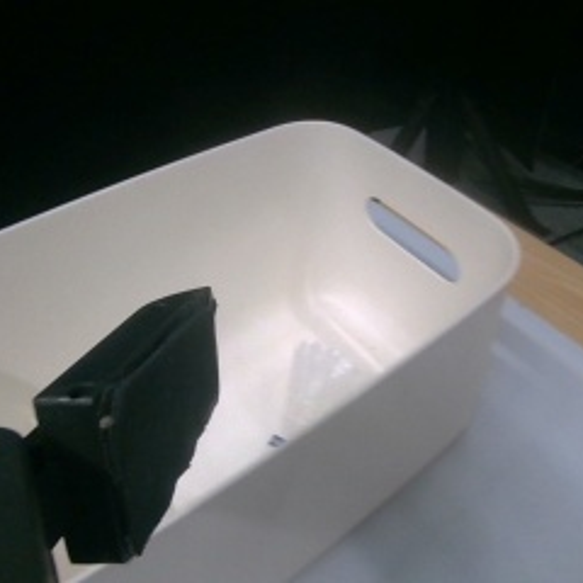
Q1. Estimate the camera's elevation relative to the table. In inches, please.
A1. 12.0

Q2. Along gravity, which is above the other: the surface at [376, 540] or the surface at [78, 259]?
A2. surface at [78, 259]

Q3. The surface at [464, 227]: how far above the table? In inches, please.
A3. 5.4

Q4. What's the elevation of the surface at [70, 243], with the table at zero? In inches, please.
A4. 5.4

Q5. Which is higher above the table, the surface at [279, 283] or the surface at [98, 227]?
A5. surface at [98, 227]

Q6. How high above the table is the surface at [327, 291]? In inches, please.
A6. 1.0

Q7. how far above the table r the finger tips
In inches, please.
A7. 8.8

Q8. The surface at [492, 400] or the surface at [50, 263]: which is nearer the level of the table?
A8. surface at [492, 400]

